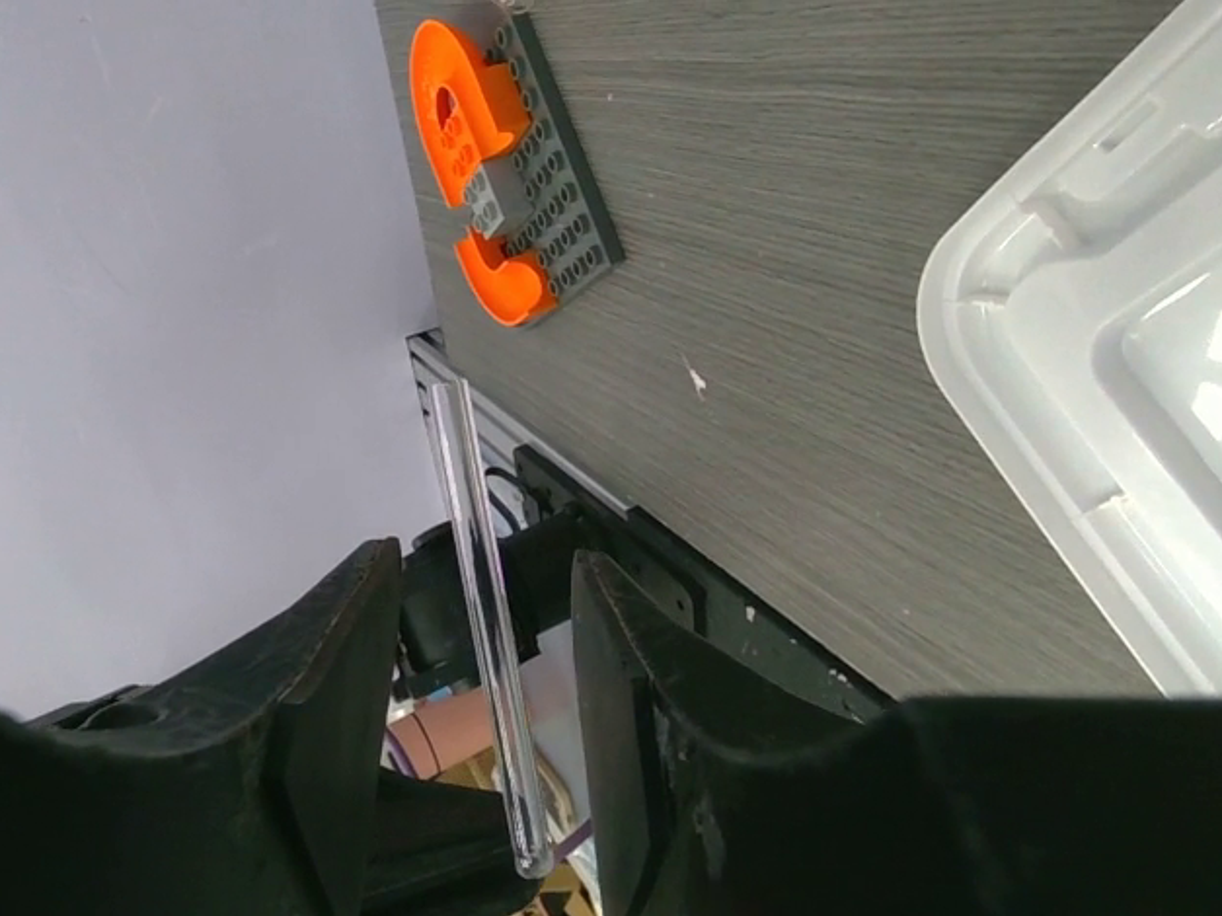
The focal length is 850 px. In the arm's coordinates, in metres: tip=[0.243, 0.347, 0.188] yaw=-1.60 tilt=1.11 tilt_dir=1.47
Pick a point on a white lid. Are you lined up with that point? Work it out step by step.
White lid: at (1121, 289)
Going straight down, the gripper lands at: (1103, 317)
Error right in the picture ≈ 0.000 m
Error up in the picture ≈ 0.008 m
Picture right, in the arm's axes = (cos(yaw), sin(yaw)) = (cos(-1.60), sin(-1.60)) = (-0.029, -1.000)
Picture up, in the arm's axes = (-sin(yaw), cos(yaw)) = (1.000, -0.029)
Move = error right × picture right + error up × picture up = 0.000 × (-0.029, -1.000) + 0.008 × (1.000, -0.029) = (0.008, 0.000) m
Target = tip + move = (0.243, 0.347) + (0.008, 0.000) = (0.251, 0.347) m
Distance to move = √(0.008² + 0.000²) = 0.008 m
Lined up (within 0.02 m)? 0.008 < 0.02, so yes
